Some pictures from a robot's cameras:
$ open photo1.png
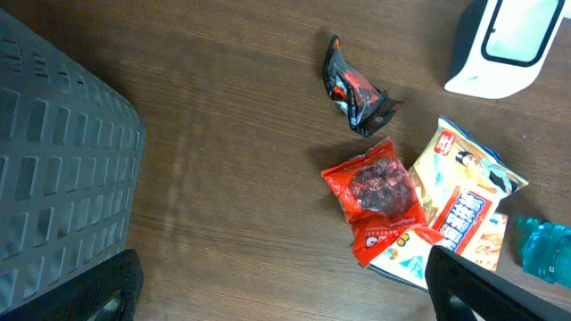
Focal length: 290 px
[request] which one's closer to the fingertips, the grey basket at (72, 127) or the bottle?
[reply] grey basket
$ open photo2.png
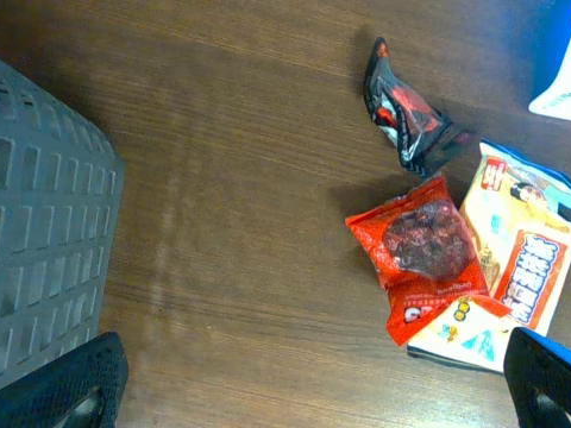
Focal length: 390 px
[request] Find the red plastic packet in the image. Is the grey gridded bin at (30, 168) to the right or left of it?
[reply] left
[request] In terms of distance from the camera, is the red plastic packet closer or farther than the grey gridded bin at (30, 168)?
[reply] farther
